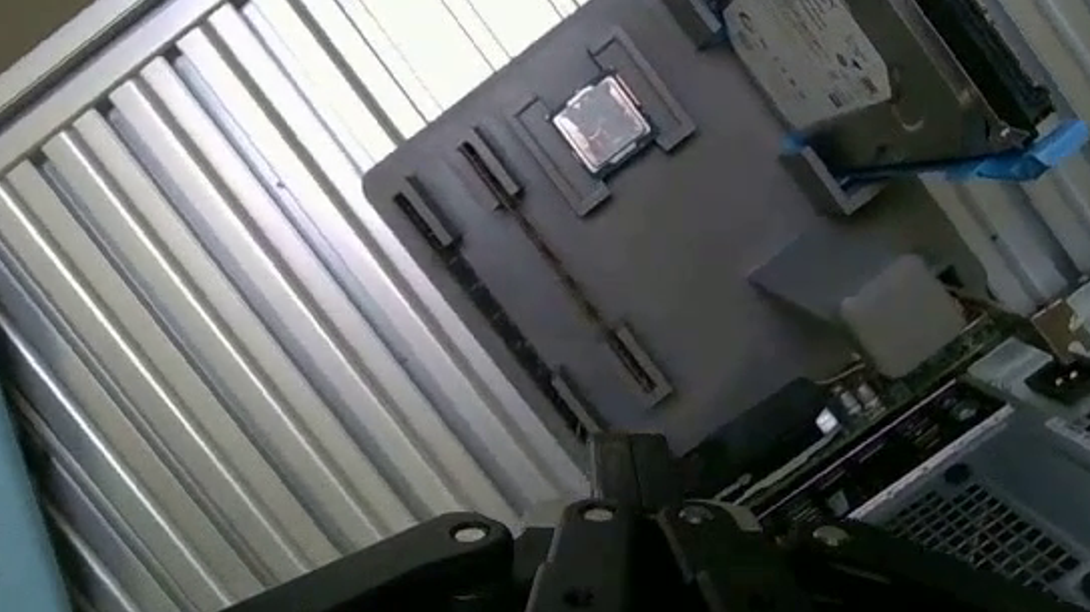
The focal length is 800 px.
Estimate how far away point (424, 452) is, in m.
0.377
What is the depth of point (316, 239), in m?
0.368
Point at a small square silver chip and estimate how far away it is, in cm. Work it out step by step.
Location: (603, 123)
Endpoints: (580, 90), (625, 159)
Size in pixels = sqrt((625 - 580)^2 + (159 - 90)^2) = 82 px
Real size: about 3.6 cm
Distance = focal length * real size / size in pixels = 800 * 3.6 / 82 = 35.1 cm
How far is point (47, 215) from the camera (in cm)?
36.6
